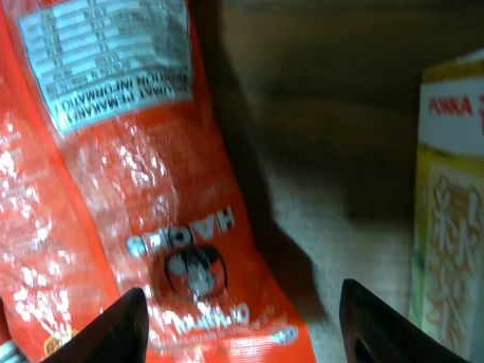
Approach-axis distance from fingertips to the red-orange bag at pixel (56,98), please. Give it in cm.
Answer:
2.3
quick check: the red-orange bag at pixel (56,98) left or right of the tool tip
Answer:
left
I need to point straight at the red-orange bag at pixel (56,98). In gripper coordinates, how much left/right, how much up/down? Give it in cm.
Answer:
left: 4.9, up: 5.5
